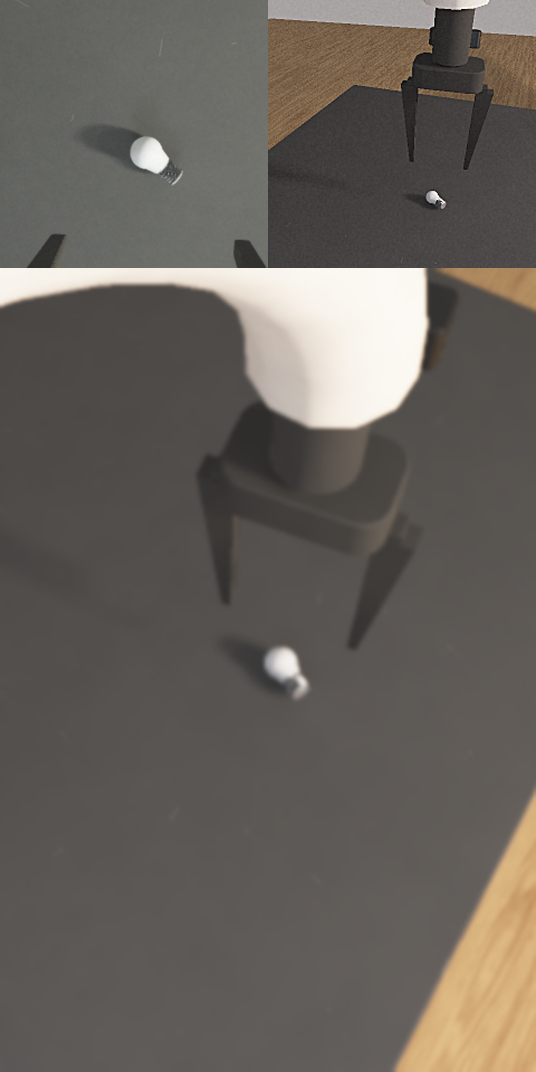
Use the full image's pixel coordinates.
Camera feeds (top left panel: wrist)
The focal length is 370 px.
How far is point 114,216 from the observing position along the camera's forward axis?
0.251m

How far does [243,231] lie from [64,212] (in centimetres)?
11.9

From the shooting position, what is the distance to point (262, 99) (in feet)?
0.716

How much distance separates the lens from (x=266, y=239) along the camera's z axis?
24.3 centimetres

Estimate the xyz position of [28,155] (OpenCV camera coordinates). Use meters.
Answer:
(-0.067, 0.013, 0.246)

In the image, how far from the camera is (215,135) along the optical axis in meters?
0.228

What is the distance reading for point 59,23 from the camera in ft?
0.723

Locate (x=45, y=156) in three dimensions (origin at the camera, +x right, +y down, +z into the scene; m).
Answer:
(-0.056, 0.014, 0.245)

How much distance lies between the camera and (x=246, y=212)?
0.239 m

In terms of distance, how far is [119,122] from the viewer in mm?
233

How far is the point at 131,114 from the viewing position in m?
0.230

